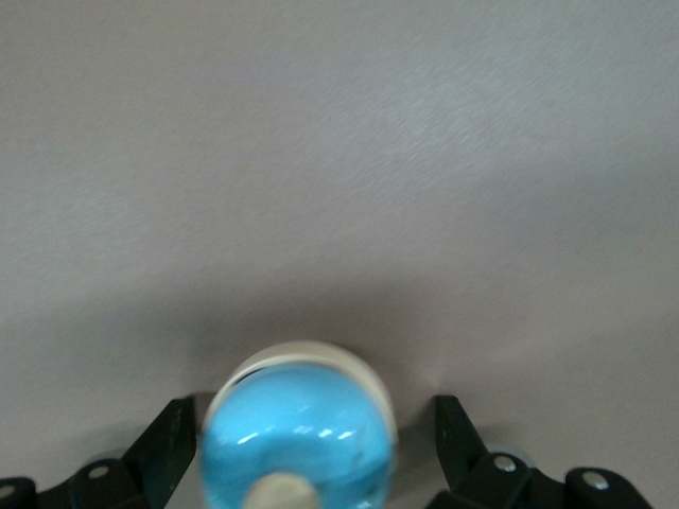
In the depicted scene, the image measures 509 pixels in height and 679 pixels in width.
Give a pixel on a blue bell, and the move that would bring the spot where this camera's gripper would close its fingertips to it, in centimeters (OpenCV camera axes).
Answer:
(298, 439), offset (-0.1, -1.1, -5.6)

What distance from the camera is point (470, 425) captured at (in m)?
0.125

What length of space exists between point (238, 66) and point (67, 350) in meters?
0.117

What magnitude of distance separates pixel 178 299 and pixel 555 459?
0.470 ft

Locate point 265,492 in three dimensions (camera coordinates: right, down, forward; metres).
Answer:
(-0.019, 0.060, 0.103)

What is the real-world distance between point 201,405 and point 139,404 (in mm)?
23

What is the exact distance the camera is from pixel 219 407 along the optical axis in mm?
119

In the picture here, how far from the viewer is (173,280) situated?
0.468 feet

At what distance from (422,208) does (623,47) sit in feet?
0.267

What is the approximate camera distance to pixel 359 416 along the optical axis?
0.372 feet

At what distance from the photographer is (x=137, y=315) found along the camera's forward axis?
0.144m

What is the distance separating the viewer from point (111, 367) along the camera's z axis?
146 mm

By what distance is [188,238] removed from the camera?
141 mm

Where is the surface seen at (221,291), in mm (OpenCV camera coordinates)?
(-42, 12, 142)

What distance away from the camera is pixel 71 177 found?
0.463ft
